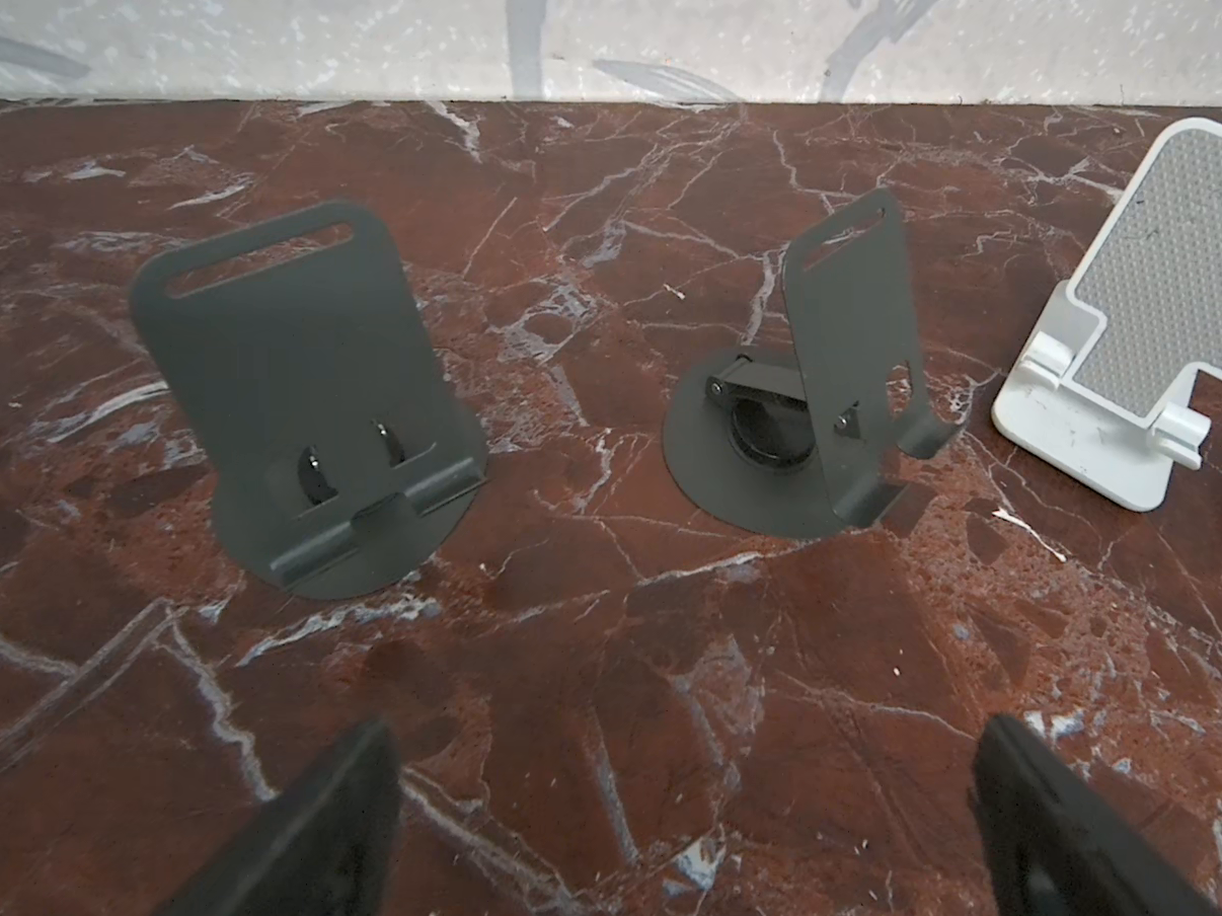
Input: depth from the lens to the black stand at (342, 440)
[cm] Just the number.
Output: 18.6
